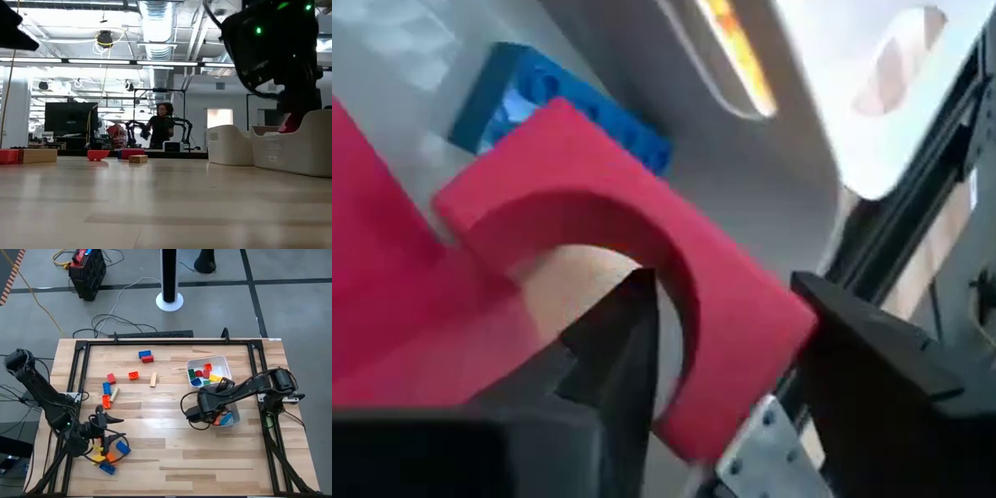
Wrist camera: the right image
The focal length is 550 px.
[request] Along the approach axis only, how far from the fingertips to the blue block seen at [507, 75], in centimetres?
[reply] approximately 4.7 centimetres
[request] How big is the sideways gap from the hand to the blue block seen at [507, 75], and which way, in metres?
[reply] 0.055 metres left
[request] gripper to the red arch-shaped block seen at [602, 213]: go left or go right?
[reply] left
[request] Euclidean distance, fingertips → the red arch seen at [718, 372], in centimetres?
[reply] approximately 2.9 centimetres
